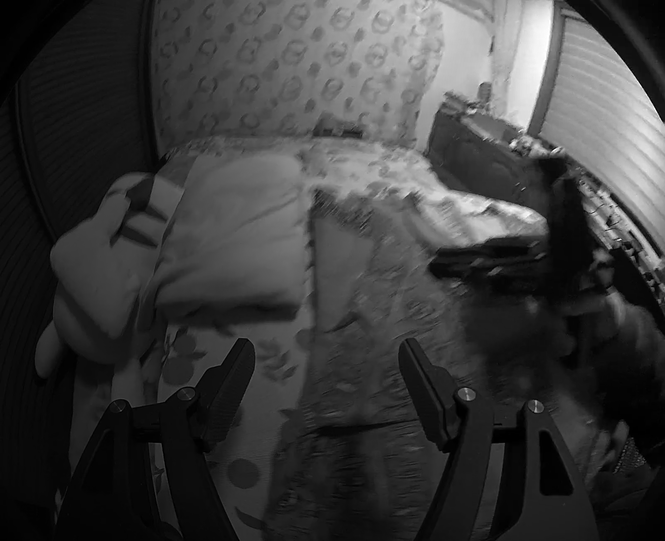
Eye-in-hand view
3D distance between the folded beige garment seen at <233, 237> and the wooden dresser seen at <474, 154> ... 1.949 meters
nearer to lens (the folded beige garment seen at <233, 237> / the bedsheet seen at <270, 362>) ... the bedsheet
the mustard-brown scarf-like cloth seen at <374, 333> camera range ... 0.184 meters
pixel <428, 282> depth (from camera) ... 0.231 meters
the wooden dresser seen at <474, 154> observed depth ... 1.486 meters
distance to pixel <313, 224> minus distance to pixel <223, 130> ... -1.387 meters
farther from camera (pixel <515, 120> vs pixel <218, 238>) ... pixel <515, 120>
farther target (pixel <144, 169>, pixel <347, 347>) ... pixel <144, 169>
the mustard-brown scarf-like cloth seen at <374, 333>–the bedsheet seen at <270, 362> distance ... 0.078 meters
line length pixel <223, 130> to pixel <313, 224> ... 1.942 meters
